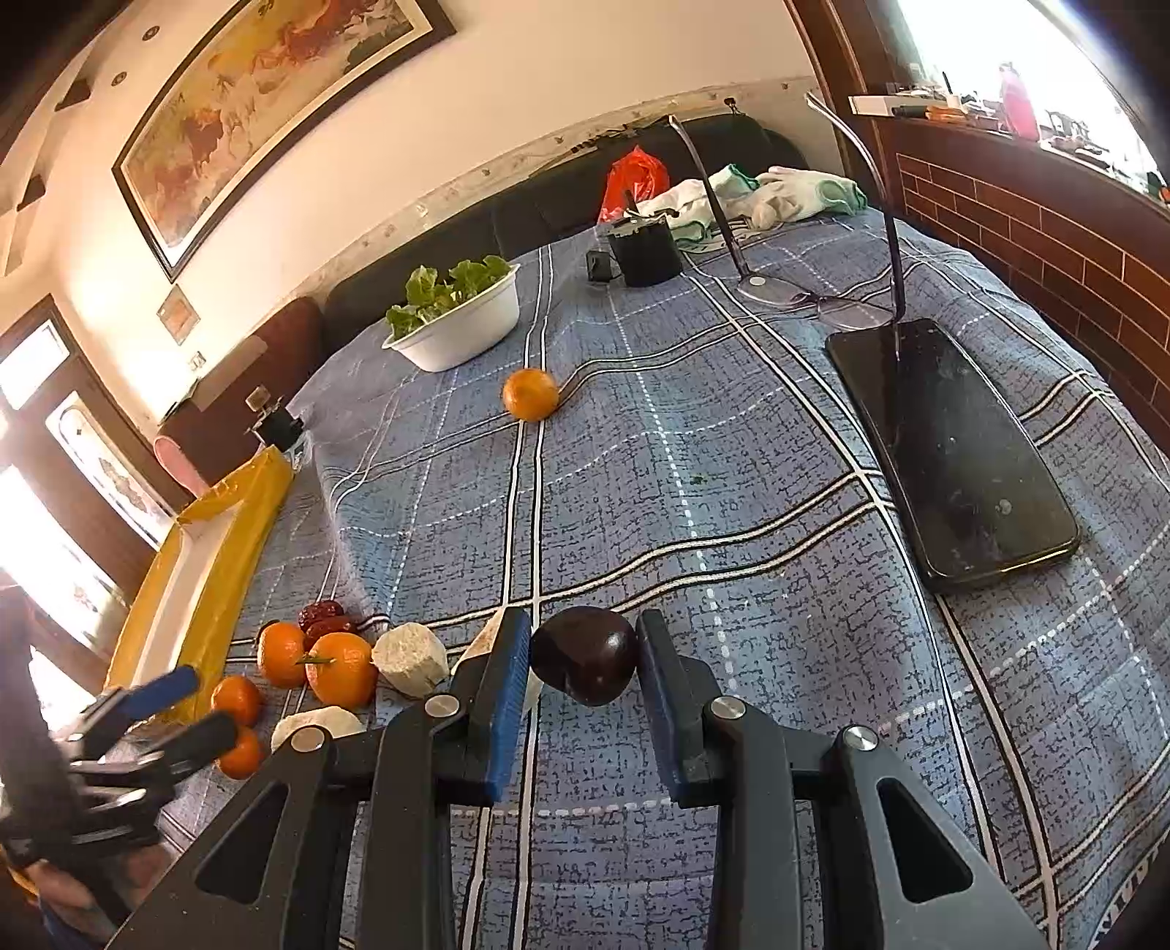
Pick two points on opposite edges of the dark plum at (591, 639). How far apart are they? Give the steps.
Actual size ≈ 2.6 cm
Opposite edges: (563, 693), (608, 609)
Size in the image = √((608 − 563)² + (693 − 609)²) = 95 px
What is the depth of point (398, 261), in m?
1.423
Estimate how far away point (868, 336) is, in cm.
19.9
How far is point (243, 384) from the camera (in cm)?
125.9
